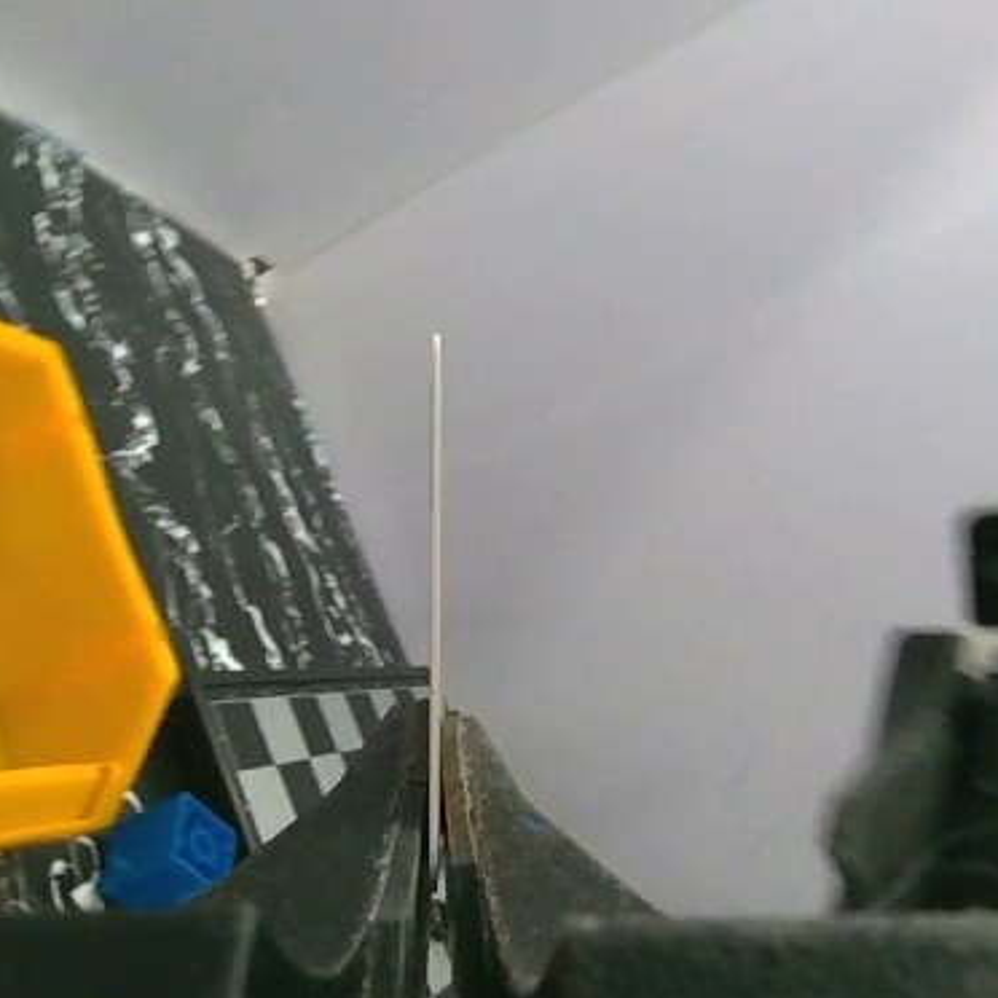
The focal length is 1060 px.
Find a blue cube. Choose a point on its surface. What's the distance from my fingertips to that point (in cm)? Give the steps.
Where the fingertips would meet: at (436, 735), depth ≈ 14.9 cm
Blue cube: at (167, 851), depth ≈ 39.8 cm
Ahead = object depth − fingertip depth = 39.8 − 14.9 = 24.9 cm
Right of the fingertips ≈ -10.5 cm
Down from the fingertips ≈ 7.5 cm
Distance = √(ahead² + right² + down²) = √(24.9² + (-10.5)² + 7.5²) = 28.0 cm
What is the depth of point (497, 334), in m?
0.851
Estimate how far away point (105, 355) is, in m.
0.601
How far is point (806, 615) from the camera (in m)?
0.748
